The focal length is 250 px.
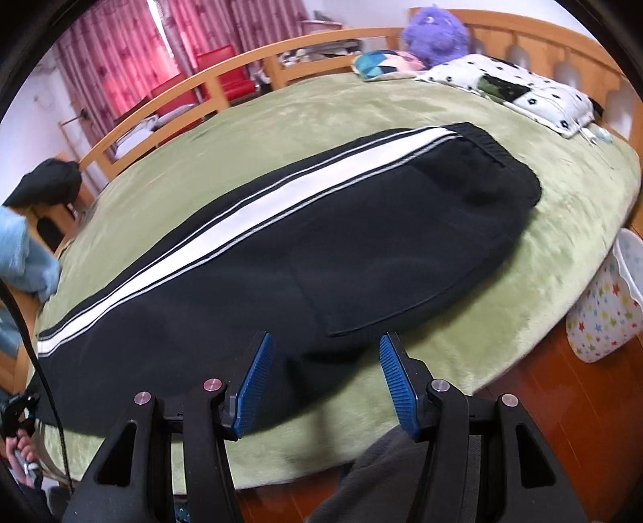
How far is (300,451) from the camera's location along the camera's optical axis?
146 mm

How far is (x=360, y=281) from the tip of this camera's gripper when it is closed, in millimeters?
66

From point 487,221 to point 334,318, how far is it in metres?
0.15

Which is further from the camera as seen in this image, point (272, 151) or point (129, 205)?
point (129, 205)

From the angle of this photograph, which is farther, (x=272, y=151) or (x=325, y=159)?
(x=272, y=151)

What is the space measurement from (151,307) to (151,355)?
0.06 metres

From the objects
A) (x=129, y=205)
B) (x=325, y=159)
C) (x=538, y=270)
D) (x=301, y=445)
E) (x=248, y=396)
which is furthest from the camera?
(x=129, y=205)

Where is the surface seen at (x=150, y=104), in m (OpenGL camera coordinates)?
(-0.759, 0.729, -0.671)

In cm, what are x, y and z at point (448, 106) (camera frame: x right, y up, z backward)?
(30.0, 41.1, -45.3)

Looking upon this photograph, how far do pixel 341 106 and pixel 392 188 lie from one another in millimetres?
478

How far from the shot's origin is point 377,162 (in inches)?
9.77

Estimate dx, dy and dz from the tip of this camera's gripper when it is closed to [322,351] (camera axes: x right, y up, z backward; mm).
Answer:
(-4, -15, -31)

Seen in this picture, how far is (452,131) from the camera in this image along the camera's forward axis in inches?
9.15

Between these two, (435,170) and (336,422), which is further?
(435,170)

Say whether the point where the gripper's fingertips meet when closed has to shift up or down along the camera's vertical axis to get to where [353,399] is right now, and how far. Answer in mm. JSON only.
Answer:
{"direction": "down", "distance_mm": 54}

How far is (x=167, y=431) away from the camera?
5.8 centimetres

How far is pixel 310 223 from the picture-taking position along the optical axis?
0.787 ft

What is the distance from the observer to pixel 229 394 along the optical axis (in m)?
0.07

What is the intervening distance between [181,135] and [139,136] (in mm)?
1061

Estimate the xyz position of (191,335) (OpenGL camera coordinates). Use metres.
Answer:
(-0.124, -0.057, -0.200)

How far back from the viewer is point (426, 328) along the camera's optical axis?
175 mm

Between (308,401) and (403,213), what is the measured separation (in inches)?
7.05

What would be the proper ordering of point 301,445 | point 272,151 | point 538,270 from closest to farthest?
1. point 301,445
2. point 538,270
3. point 272,151

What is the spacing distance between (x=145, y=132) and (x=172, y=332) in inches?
80.61

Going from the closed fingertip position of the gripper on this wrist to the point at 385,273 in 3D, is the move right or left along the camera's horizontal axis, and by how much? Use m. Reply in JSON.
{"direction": "right", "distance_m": 0.043}

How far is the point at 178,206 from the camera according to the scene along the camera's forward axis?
16.32 inches

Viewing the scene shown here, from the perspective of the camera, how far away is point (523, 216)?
17.2 cm
